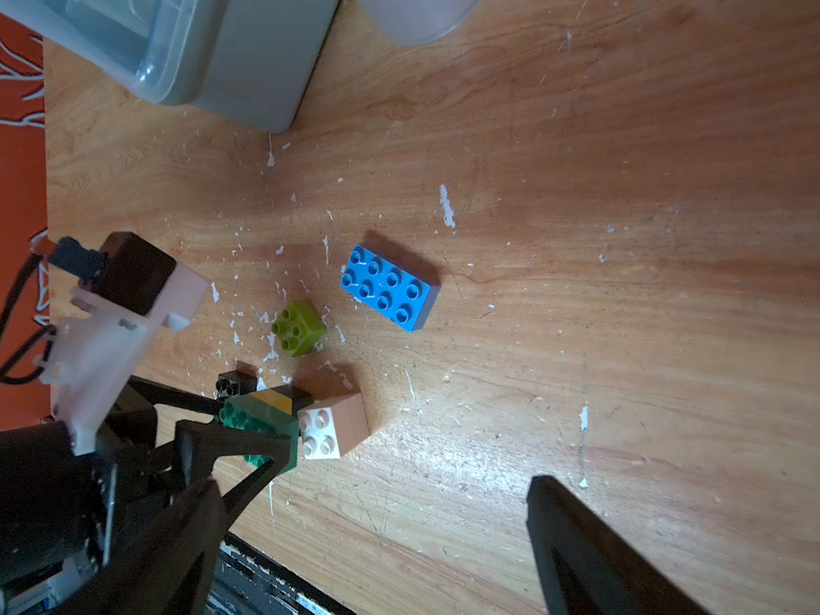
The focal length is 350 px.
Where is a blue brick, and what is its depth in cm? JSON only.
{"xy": [382, 287], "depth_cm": 22.0}
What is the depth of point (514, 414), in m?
0.199
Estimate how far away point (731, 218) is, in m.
0.150
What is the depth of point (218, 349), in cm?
32.3
